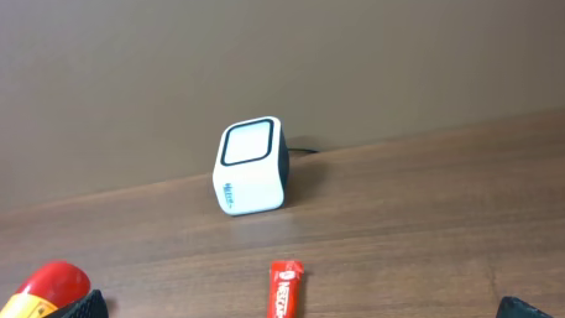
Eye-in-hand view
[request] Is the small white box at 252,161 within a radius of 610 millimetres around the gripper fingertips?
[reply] Yes
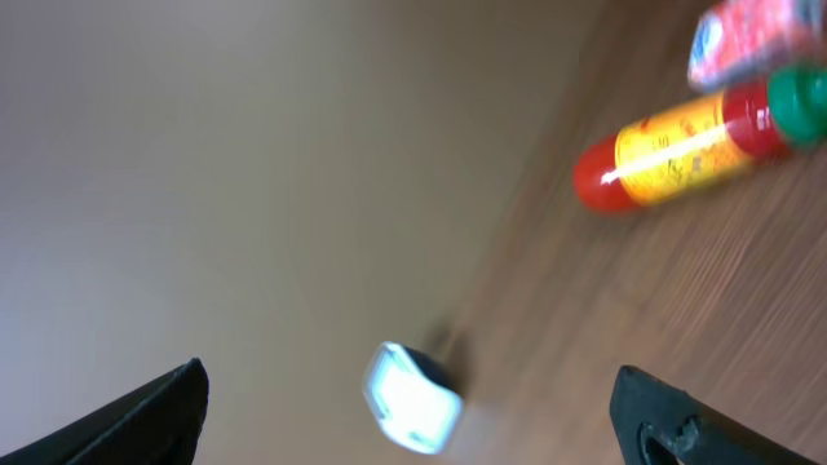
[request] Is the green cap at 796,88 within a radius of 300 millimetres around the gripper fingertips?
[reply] Yes
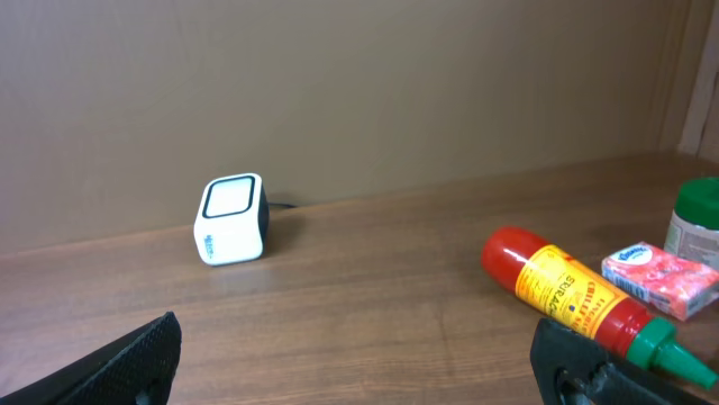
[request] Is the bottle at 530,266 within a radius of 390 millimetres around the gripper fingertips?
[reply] Yes
